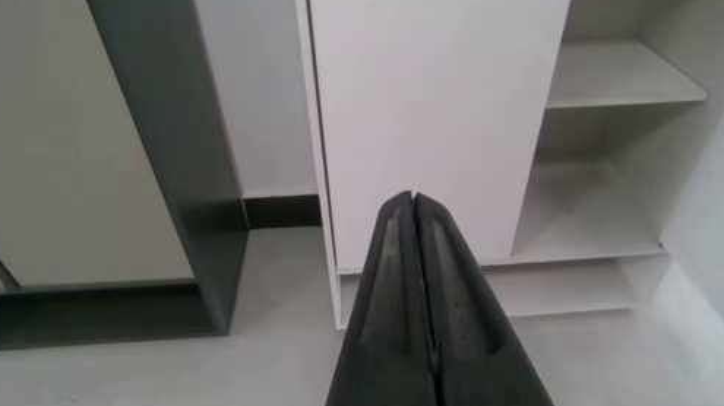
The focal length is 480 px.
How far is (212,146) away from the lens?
0.55m

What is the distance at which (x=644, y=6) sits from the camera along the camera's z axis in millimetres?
519

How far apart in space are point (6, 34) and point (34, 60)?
0.02 m

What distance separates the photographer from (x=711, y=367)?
0.49m

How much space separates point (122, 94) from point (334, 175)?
17.1 cm

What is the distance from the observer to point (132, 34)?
369mm

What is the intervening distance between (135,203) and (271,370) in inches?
8.79

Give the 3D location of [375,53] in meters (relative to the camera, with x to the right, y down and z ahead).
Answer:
(0.010, -0.107, 0.349)

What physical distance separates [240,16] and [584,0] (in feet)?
1.21

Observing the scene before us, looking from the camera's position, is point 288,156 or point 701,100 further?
point 288,156

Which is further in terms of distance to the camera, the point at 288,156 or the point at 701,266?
the point at 288,156

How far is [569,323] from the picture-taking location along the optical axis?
1.789ft

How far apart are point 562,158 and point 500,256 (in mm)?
202

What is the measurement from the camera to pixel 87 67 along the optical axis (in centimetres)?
34.7

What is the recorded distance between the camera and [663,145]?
1.597 ft

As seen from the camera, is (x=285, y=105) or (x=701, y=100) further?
(x=285, y=105)

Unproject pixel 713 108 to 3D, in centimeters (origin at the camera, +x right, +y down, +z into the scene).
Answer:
(31.2, -8.4, 41.9)

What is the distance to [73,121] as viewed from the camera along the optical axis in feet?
1.22

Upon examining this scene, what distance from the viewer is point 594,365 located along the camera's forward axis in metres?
0.50

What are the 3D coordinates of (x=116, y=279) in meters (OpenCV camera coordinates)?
(-0.245, 0.077, 0.478)
